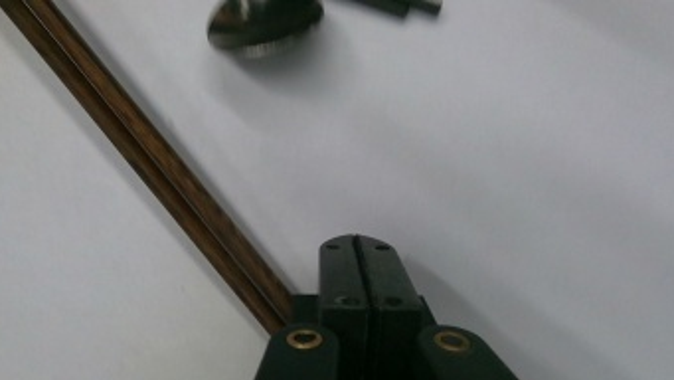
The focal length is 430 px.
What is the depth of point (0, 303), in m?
0.116
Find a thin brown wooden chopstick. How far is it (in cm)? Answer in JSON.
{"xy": [267, 291], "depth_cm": 11.4}
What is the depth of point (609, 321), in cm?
11.4
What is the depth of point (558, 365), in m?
0.111
